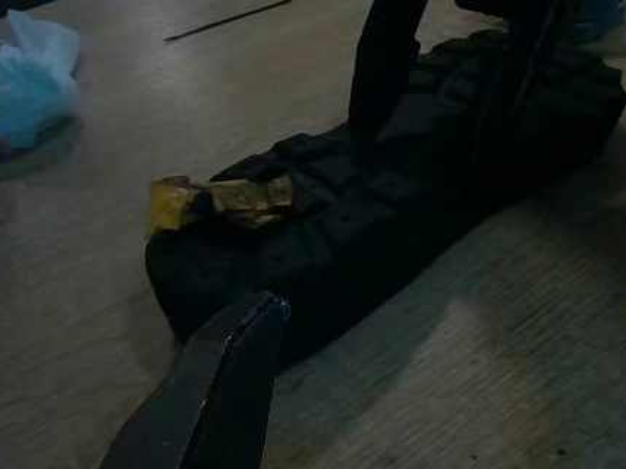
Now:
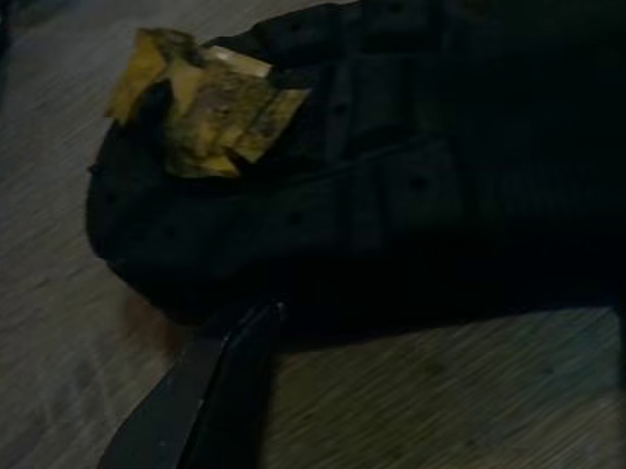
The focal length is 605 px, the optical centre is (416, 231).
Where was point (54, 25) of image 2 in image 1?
[29, 183]
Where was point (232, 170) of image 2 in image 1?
moved
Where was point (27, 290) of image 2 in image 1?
out of view
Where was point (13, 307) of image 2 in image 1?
out of view
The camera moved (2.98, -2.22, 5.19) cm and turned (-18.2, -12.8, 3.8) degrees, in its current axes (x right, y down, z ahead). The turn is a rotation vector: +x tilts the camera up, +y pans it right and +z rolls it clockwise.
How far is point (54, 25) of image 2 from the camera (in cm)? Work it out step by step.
Match in image 1: (29, 183)
Lens distortion: small
Without the rotation = (29, 183) rotated by (18.2, 12.8, -3.8) degrees = (172, 16)
Parallax in x = 172 − 54 = 118 px
Pixels from centre = 172 − 416 = -244 px
Depth = (focal length × move right − pixels from centre × move ahead) / parallax = (605 × 2.98 − (-244) × 5.19) / 118 = (1802.9 − (-1266.36)) / 118 = 3069.26 / 118 = 26.0 cm
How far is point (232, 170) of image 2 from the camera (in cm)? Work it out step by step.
Match in image 1: it moved, so can't triangulate
Estimated depth ≈ 11.9 cm
